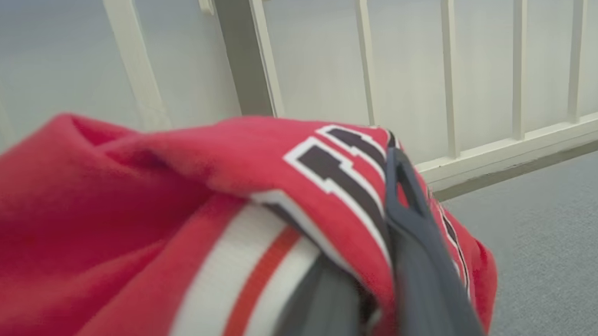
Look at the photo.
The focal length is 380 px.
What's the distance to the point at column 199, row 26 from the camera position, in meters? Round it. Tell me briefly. The distance from the camera to the point at column 199, row 26 is 0.84 m.
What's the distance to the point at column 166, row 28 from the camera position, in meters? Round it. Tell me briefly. The distance from the camera to the point at column 166, row 28 is 0.82 m.
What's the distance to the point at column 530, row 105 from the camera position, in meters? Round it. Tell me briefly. The distance from the camera to the point at column 530, row 105 is 0.94 m.
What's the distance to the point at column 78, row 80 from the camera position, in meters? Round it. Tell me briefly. The distance from the camera to the point at column 78, row 80 is 0.83 m.
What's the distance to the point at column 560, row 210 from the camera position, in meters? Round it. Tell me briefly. The distance from the camera to the point at column 560, row 210 is 0.37 m.
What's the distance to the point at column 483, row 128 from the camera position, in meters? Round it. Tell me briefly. The distance from the camera to the point at column 483, row 128 is 0.95 m.
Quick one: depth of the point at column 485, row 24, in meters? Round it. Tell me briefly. The camera sees the point at column 485, row 24 at a depth of 0.83 m.
